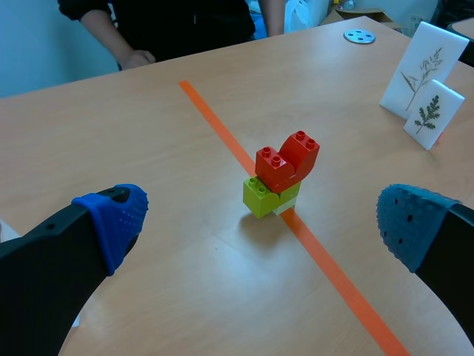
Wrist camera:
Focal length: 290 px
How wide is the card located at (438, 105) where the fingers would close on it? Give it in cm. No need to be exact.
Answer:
6 cm
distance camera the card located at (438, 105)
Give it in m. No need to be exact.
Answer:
0.42 m
